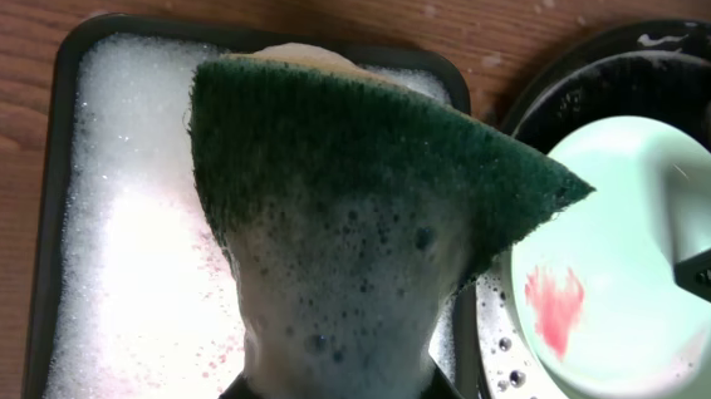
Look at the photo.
What's the camera's distance to the surface at (636, 242)?
A: 1009mm
B: 519mm
C: 1962mm
D: 267mm
Answer: D: 267mm
What's the camera's distance to the surface at (627, 153)?
A: 30mm
B: 130mm
C: 269mm
D: 62mm
Answer: C: 269mm
What's the camera's distance to the surface at (119, 29)?
A: 125mm
B: 88mm
C: 177mm
D: 250mm
Answer: C: 177mm
What's the camera's distance to the surface at (638, 87)?
A: 161mm
B: 282mm
Answer: B: 282mm
